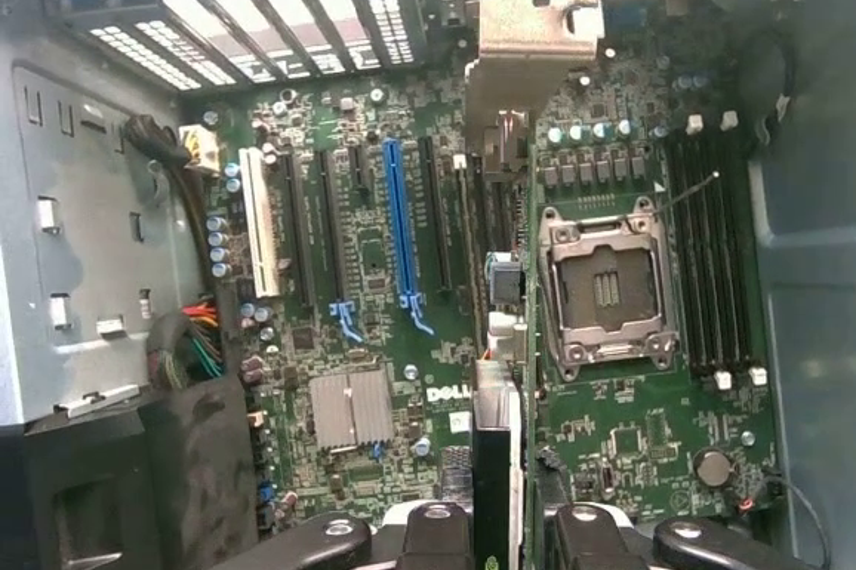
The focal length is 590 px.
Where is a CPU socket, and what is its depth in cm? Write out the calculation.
Pixel: (603, 265)
Opposite edges: (598, 217), (615, 360)
Size in the image = √((615 - 598)² + (360 - 217)²) = 144 px
Physical size ≈ 8.4 cm
Depth = focal length × physical size / size in the image = 590 × 8.4 / 144 = 34.4 cm
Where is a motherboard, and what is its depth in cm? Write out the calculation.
Pixel: (363, 239)
Opposite edges: (242, 320), (752, 247)
Size in the image = √((752 - 242)² + (320 - 247)²) = 515 px
Physical size ≈ 30.3 cm
Depth = focal length × physical size / size in the image = 590 × 30.3 / 515 = 34.7 cm
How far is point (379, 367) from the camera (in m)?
0.345
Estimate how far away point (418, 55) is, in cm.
32.6
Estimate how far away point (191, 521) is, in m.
0.255
